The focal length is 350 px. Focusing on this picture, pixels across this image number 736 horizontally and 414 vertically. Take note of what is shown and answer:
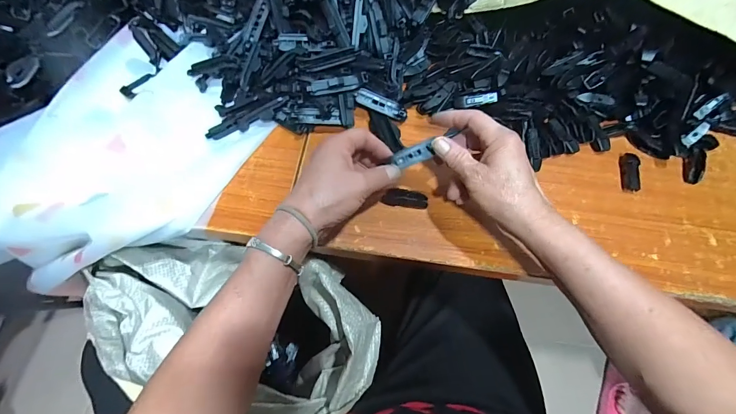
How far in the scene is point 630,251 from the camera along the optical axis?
39.7cm

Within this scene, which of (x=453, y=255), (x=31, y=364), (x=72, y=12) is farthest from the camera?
(x=31, y=364)

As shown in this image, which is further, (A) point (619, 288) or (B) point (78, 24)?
(B) point (78, 24)

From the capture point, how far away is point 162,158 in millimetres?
425

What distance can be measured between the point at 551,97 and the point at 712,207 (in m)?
0.231

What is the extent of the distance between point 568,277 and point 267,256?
9.86 inches

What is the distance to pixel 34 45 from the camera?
0.432 m

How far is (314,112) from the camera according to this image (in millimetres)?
431

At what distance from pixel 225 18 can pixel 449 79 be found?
1.123 feet

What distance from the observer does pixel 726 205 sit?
42.1 centimetres

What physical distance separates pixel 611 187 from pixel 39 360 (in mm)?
1328

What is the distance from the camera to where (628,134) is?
46.0 centimetres

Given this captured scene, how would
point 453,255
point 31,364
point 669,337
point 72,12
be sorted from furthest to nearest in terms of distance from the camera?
point 31,364 → point 72,12 → point 453,255 → point 669,337

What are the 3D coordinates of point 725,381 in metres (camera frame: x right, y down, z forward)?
(0.243, 0.119, 0.237)

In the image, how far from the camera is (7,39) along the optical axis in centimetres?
42.7

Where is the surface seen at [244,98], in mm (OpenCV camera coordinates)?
(-152, -134, 429)

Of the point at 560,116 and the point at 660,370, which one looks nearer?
the point at 660,370

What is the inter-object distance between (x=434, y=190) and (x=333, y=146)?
153 millimetres

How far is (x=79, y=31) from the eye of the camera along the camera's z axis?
447 mm

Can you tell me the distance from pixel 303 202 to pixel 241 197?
0.155 m

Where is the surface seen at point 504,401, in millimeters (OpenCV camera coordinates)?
(162, 231, 412)

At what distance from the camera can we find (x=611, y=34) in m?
0.437
